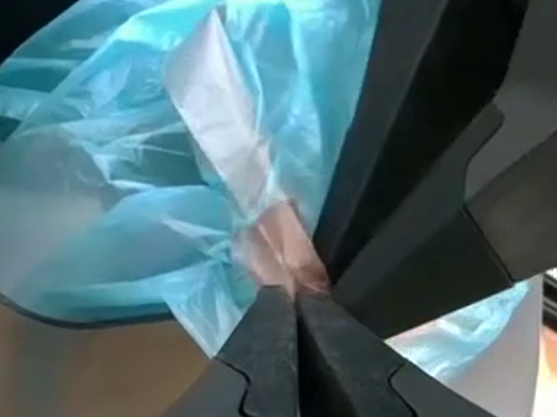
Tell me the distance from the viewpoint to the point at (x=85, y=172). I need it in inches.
Somewhere near 8.1in.
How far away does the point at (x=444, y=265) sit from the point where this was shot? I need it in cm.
It's roughly 9.9cm from the lens.
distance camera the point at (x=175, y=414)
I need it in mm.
Roughly 61mm.
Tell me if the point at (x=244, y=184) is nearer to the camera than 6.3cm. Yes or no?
no
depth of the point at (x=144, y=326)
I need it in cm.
Close to 12.4cm.
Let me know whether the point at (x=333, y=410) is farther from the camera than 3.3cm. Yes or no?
yes
